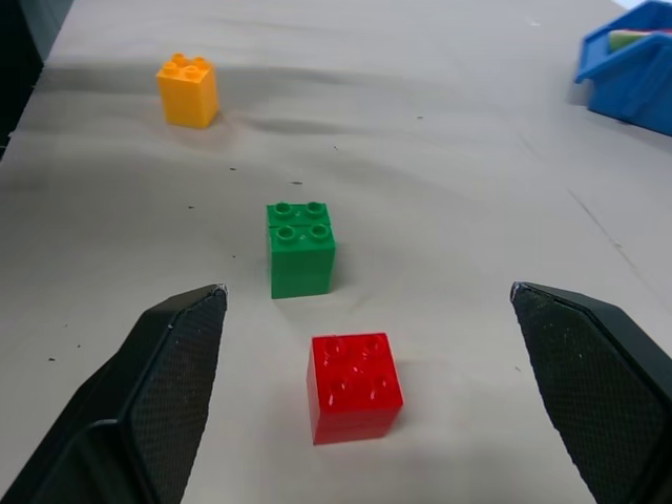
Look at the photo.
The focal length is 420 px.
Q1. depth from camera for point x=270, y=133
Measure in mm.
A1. 291

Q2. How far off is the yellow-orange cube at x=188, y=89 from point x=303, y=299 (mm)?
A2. 164

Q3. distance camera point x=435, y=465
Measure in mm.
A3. 157

